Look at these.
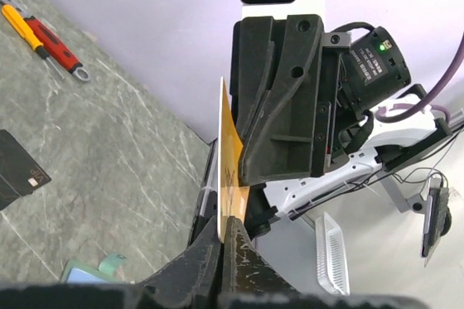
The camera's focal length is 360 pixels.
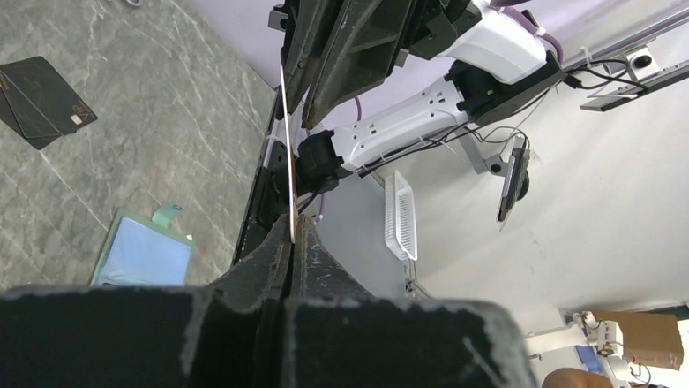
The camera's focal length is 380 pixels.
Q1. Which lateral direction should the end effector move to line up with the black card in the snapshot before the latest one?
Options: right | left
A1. left

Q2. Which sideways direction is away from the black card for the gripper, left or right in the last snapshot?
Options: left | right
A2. right

